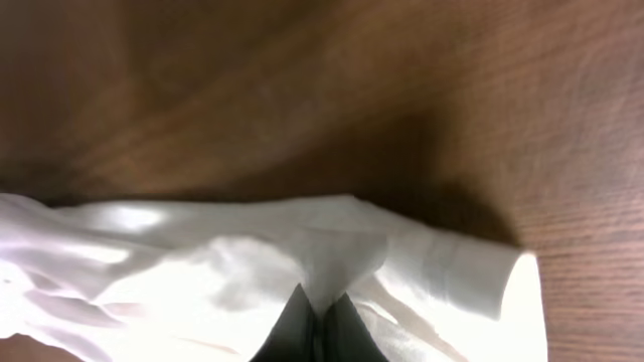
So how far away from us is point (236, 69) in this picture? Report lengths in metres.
0.112 m.

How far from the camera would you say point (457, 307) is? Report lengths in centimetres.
9.9 cm.

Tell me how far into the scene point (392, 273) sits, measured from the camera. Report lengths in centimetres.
10.7 cm.

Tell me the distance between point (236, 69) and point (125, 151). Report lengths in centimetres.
8.9 cm.

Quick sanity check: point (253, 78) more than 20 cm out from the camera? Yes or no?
No.

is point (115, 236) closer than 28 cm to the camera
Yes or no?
Yes.

